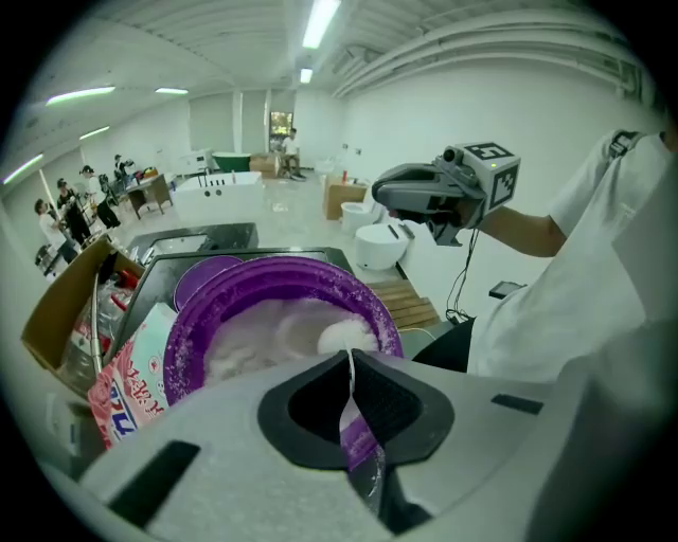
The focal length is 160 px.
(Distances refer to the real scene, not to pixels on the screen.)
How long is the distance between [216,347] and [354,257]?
6.658ft

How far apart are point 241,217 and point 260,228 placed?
1.397 ft

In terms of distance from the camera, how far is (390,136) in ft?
6.47

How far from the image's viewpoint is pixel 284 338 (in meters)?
0.15

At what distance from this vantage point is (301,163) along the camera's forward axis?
415.5 centimetres

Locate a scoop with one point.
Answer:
(358, 434)

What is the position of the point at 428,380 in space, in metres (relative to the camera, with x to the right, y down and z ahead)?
(0.039, 0.051, 0.061)

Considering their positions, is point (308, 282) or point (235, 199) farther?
point (235, 199)

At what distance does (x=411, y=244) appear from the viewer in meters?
1.77

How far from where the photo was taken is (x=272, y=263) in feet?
0.48

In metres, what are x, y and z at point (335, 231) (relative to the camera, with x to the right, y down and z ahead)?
(-0.150, -0.631, 2.493)

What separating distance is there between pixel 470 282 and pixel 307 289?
1.38 meters

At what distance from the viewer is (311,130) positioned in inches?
140.22

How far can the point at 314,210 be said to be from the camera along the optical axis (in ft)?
9.37

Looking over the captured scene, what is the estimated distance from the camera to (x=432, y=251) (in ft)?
4.83

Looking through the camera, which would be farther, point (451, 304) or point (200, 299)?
point (451, 304)

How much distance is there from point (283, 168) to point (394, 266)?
4.17 m

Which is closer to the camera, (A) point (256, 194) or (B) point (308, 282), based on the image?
(B) point (308, 282)
